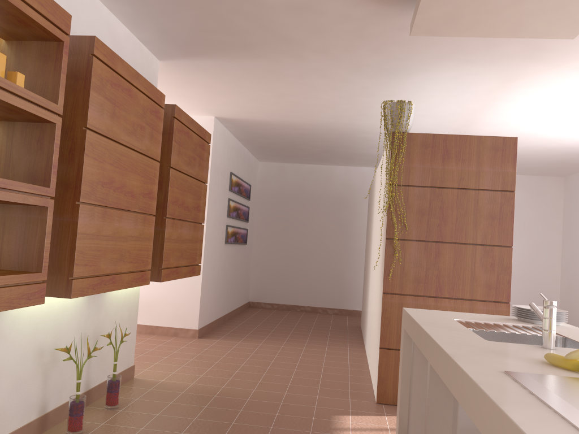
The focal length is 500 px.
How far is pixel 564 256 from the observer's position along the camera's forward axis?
793 cm

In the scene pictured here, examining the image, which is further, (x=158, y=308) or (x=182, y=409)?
(x=158, y=308)

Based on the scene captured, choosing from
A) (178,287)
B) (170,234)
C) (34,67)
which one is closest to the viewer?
(34,67)

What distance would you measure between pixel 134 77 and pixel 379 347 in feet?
8.06

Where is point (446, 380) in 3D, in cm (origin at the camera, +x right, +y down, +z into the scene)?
(49, 51, 156)

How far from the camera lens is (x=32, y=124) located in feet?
6.72

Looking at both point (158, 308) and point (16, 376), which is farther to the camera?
point (158, 308)

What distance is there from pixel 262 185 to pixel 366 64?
16.5ft

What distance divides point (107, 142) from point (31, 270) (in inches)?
29.6

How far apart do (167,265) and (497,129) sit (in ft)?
12.7

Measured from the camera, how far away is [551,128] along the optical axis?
5.21 meters

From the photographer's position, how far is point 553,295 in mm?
8000

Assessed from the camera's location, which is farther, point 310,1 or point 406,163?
point 406,163

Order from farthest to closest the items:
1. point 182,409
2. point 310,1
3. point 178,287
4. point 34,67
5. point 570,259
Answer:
point 570,259, point 178,287, point 182,409, point 310,1, point 34,67

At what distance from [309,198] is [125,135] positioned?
5.99 meters

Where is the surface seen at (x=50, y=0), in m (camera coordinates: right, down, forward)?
(-0.93, -0.84, 1.94)

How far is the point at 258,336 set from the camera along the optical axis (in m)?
5.92

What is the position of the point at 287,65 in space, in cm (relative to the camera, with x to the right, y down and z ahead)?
(-2, -118, 392)

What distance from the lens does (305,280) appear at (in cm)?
845

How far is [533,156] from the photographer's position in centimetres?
665

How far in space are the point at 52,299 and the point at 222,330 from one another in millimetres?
3564

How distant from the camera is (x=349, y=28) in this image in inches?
125

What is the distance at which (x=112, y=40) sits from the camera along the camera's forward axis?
10.6 feet
